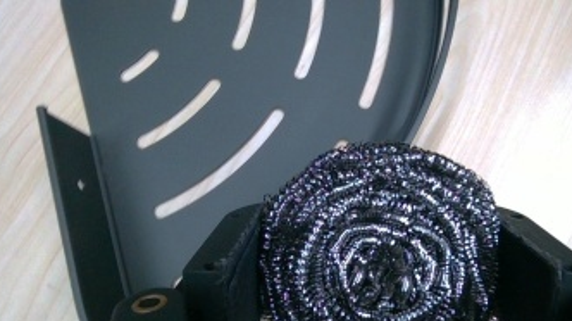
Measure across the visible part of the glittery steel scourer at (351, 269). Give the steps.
True span ≈ 5.5 cm
Endpoints: (261, 269), (497, 269)
Span in the image = 497 − 261 = 236 px
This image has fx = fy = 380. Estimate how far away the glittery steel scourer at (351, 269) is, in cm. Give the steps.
Distance from the camera = focal length × true span / span in the image = 380 × 5.5 / 236 = 8.9 cm
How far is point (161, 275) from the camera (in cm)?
19.2
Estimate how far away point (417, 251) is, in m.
0.082
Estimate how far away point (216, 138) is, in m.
0.205
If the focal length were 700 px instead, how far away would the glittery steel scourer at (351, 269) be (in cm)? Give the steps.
Distance from the camera = focal length × true span / span in the image = 700 × 5.5 / 236 = 16.3 cm
